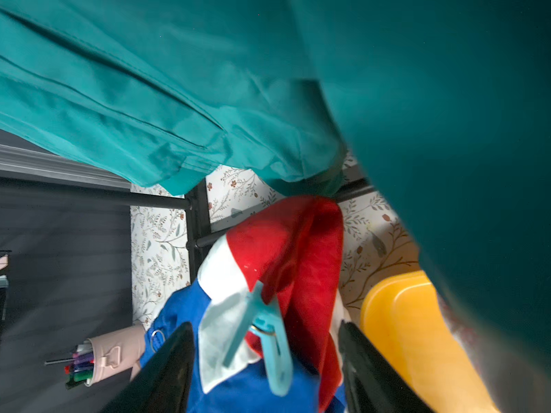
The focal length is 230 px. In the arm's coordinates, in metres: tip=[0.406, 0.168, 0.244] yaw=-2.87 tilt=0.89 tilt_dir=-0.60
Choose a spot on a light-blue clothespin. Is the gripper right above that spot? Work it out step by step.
Light-blue clothespin: at (273, 343)
Where the gripper would land: (378, 285)
Error right in the picture ≈ -0.018 m
Error up in the picture ≈ -0.014 m
Picture right, in the arm's axes = (cos(yaw), sin(yaw)) = (cos(-2.87), sin(-2.87)) = (-0.963, -0.268)
Picture up, in the arm's axes = (-sin(yaw), cos(yaw)) = (0.268, -0.963)
Move = error right × picture right + error up × picture up = -0.018 × (-0.963, -0.268) + (-0.014) × (0.268, -0.963) = (0.014, 0.018) m
New position = tip + move = (0.406, 0.168) + (0.014, 0.018) = (0.420, 0.186) m
Distance to move = √(0.014² + 0.018²) = 0.023 m
Lined up (within 0.02 m)? 0.023 ≥ 0.02, so no
